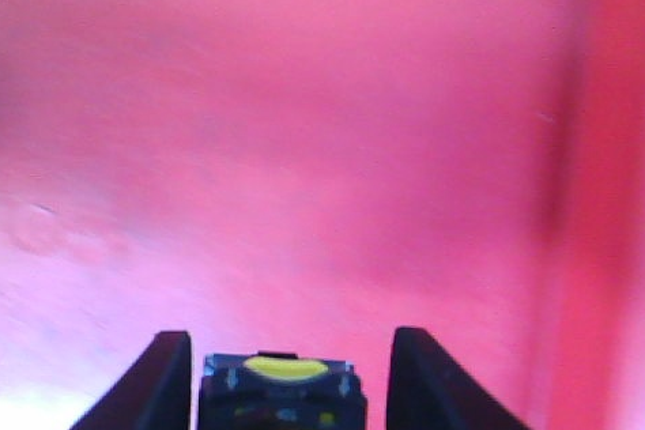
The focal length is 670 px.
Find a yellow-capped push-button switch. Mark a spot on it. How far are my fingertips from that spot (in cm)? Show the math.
Where the fingertips would meet: at (293, 383), depth ≈ 12.0 cm
Yellow-capped push-button switch: at (268, 366), depth ≈ 10.3 cm
Ahead = object depth − fingertip depth = 10.3 − 12.0 = -1.7 cm
Right of the fingertips ≈ -0.4 cm
Down from the fingertips ≈ -0.7 cm
Straight-line distance = √(ahead² + right² + down²) = √((-1.7)² + (-0.4)² + (-0.7)²) = 1.9 cm
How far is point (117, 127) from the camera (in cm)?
23.4
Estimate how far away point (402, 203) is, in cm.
23.2
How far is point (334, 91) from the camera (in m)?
0.231
